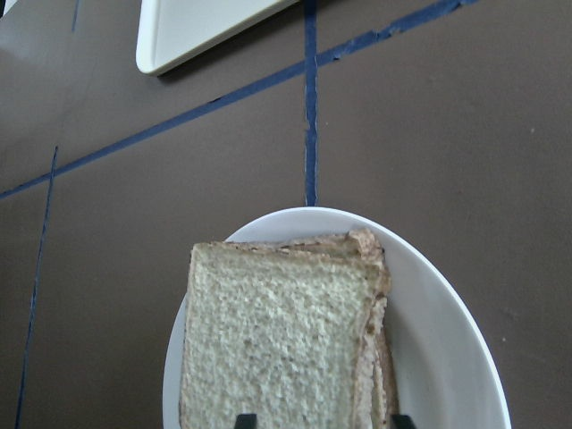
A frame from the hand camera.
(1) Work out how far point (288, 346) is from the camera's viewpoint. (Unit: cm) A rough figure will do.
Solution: roughly 19cm
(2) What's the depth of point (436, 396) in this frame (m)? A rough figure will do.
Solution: roughly 0.18m
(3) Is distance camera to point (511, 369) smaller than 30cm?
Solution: yes
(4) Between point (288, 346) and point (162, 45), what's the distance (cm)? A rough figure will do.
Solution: roughly 35cm
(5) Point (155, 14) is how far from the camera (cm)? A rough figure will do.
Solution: roughly 43cm
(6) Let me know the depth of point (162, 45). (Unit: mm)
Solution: roughly 413mm
